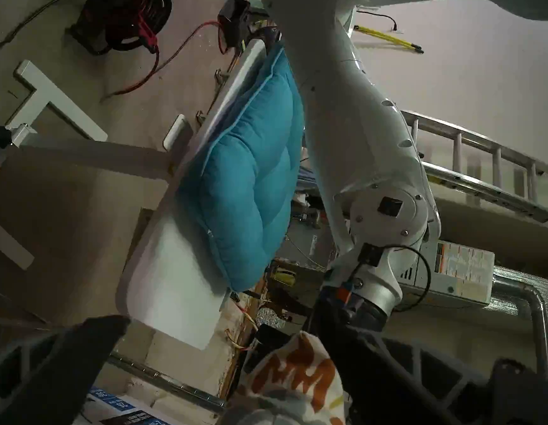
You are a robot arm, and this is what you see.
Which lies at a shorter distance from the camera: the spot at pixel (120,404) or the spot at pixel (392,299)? The spot at pixel (392,299)
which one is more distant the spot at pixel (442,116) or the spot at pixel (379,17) The spot at pixel (379,17)
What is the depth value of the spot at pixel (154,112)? Approx. 1.53 metres
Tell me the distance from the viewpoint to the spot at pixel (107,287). Approx. 1.39 metres
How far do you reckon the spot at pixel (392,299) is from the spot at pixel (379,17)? Approx. 3.27 metres
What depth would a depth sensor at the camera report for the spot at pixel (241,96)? Approx. 0.58 metres
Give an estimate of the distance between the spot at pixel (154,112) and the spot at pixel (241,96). Approx. 1.14 metres
